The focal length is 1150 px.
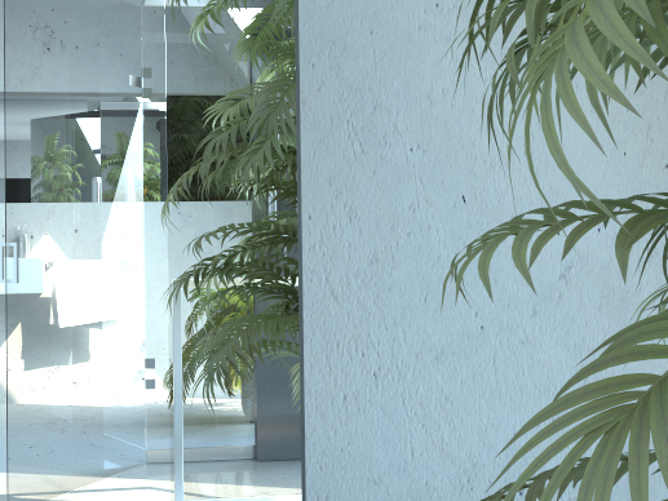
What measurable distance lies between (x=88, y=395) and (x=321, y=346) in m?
0.40

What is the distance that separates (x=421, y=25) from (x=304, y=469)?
0.79m

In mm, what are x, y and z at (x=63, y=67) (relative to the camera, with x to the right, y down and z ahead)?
(-445, -301, 1855)

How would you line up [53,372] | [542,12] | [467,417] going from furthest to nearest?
[467,417] → [53,372] → [542,12]

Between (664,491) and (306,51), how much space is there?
3.31 ft

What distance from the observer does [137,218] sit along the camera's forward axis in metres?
1.89

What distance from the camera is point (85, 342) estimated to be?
1.87 m

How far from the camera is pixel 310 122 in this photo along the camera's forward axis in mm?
1940

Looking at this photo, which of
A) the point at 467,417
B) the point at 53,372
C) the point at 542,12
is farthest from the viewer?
the point at 467,417

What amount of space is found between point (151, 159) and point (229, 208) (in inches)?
6.1

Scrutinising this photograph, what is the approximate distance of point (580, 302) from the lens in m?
2.06

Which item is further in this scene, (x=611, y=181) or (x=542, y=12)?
(x=611, y=181)

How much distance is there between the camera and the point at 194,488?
6.29 feet

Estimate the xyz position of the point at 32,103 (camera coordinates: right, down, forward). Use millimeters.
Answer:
(-494, -240, 1843)

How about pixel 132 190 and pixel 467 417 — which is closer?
pixel 132 190

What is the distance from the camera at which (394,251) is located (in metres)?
1.98

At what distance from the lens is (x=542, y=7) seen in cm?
108

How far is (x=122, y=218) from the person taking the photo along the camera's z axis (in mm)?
1882

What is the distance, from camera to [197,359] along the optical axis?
192 centimetres

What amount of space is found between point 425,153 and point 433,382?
0.40 m

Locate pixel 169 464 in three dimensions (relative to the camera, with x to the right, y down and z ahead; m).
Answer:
(-0.27, 0.35, 1.91)

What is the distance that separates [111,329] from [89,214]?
19 centimetres

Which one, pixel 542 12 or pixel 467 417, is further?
pixel 467 417
